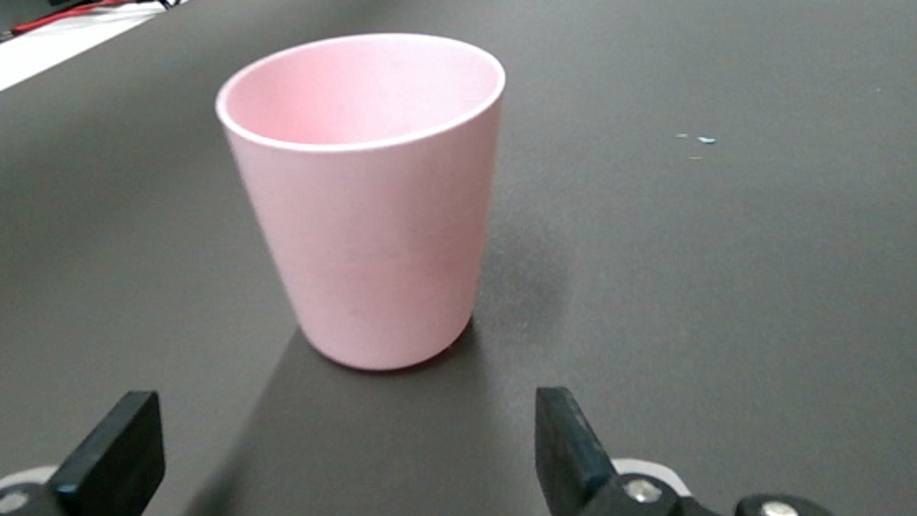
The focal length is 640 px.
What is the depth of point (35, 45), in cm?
53.4
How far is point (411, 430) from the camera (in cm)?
17.1
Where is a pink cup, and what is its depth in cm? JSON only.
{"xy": [351, 234], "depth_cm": 15.5}
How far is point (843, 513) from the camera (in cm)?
14.2
